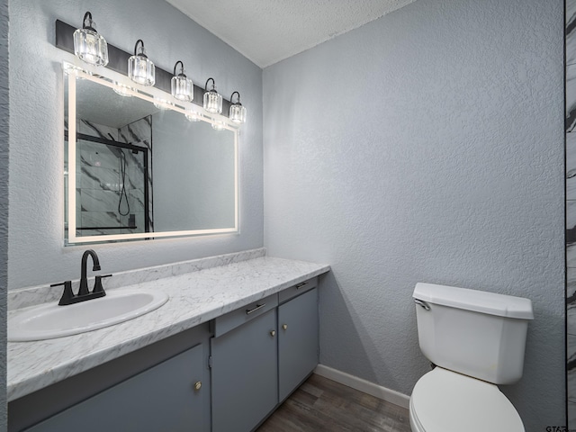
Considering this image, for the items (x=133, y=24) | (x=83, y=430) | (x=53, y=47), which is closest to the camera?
(x=83, y=430)

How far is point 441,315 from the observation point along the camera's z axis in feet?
4.01

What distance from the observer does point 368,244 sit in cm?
165

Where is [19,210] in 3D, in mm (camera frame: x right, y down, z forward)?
(-1095, -24, 991)

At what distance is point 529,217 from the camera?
1.20 m

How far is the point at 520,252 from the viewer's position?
3.99ft

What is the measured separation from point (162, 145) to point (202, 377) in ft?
4.20

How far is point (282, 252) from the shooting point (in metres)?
2.07

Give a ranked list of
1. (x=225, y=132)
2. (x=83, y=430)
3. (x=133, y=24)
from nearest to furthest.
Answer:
(x=83, y=430)
(x=133, y=24)
(x=225, y=132)

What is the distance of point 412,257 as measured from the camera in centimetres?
149

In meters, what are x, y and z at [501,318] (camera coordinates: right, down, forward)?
(0.96, 0.46, 1.09)

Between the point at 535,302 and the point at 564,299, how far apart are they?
10 cm

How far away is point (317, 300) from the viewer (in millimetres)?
1830

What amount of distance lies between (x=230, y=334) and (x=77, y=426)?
1.80 ft

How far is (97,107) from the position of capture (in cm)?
122

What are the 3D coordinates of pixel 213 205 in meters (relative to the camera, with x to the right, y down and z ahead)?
(-0.55, -0.08, 1.81)

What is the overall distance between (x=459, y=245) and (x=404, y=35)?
4.35 ft

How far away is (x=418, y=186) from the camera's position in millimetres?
1479

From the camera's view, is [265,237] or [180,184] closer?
[180,184]

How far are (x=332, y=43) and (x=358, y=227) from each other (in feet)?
4.46

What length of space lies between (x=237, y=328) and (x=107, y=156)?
1.09 metres

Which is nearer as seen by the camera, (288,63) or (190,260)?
(190,260)

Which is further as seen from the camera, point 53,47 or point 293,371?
point 293,371
